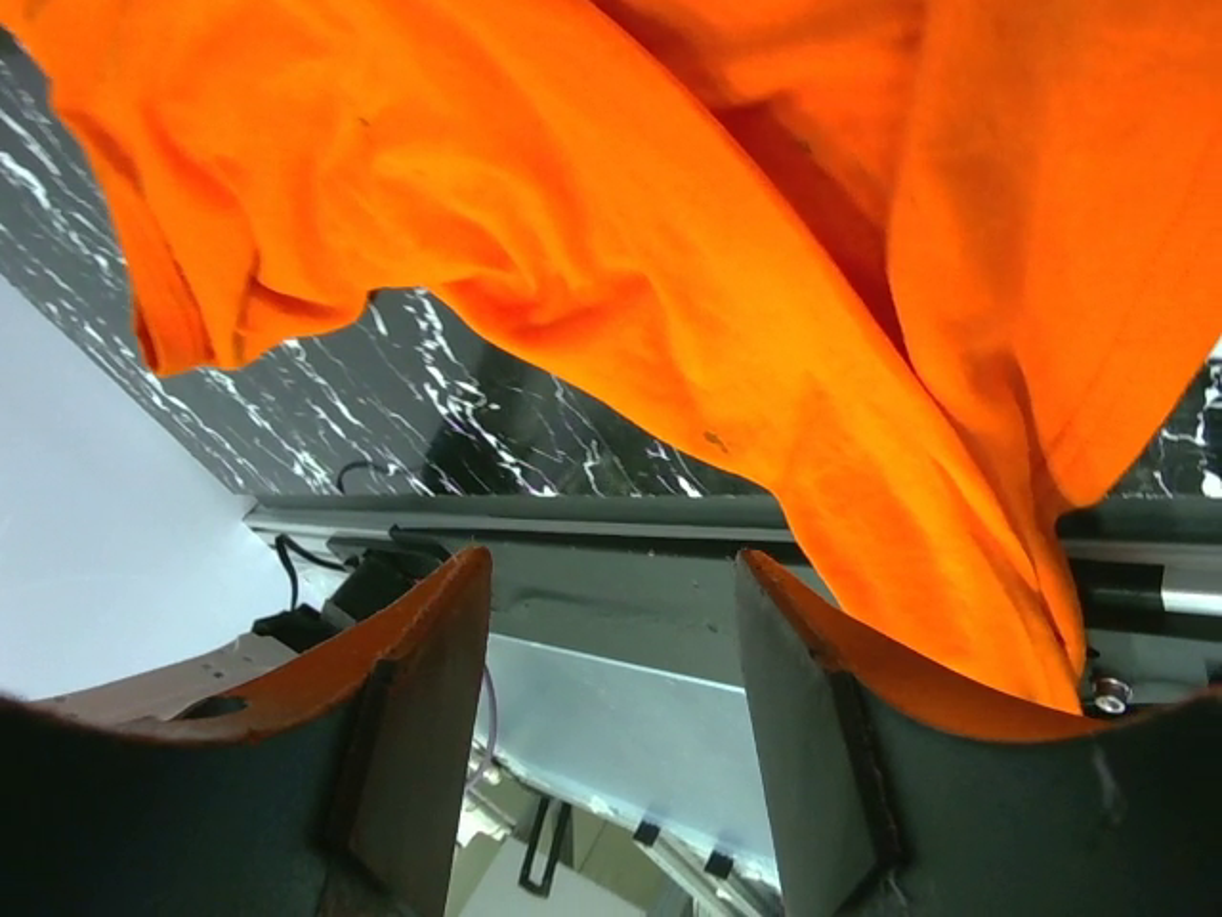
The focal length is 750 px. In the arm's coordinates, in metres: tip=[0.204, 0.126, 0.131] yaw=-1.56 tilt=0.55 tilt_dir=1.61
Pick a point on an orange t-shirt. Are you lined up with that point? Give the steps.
Orange t-shirt: at (631, 230)
Going straight down, the gripper lands at: (806, 290)
Error right in the picture ≈ -0.064 m
Error up in the picture ≈ -0.010 m (as if seen from straight overhead; perspective puts the point's pixel above the landing spot)
Picture right, in the arm's axes = (cos(yaw), sin(yaw)) = (cos(-1.56), sin(-1.56)) = (0.011, -1.000)
Picture up, in the arm's axes = (-sin(yaw), cos(yaw)) = (1.000, 0.011)
Move = error right · picture right + error up · picture up = -0.064 · (0.011, -1.000) + (-0.010) · (1.000, 0.011) = (-0.011, 0.064) m
Goal = tip + move = (0.204, 0.126) + (-0.011, 0.064) = (0.193, 0.190) m
Distance to move = √((-0.011)² + 0.064²) = 0.065 m
Lined up (within 0.02 m)? 0.065 ≥ 0.02, so no
